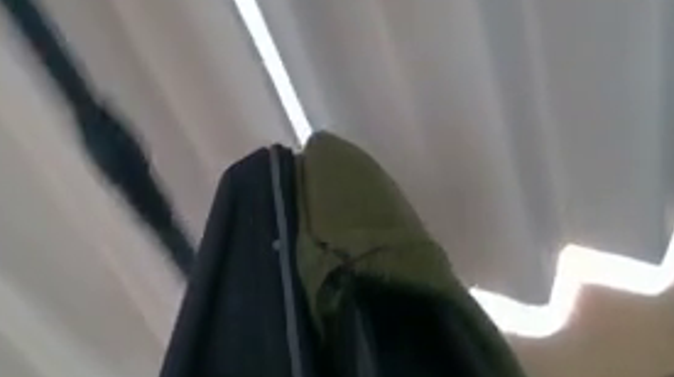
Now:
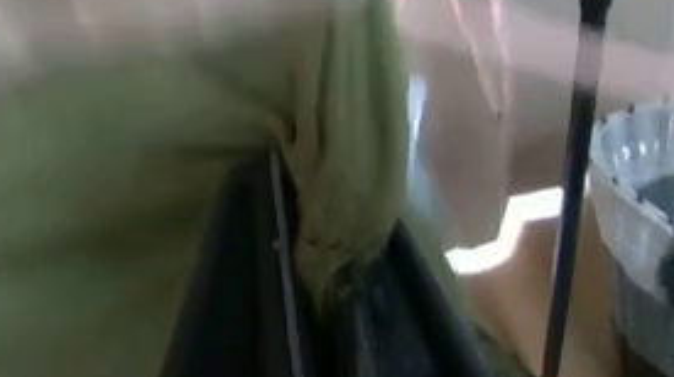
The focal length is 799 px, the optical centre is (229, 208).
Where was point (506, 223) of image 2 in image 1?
out of view
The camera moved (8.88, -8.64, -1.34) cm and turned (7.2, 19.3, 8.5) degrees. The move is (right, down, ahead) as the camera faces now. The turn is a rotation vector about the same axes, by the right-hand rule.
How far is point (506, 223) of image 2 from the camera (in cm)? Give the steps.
Same point in image 1: out of view, so can't triangulate
Depth by eye ≈ 134.8 cm
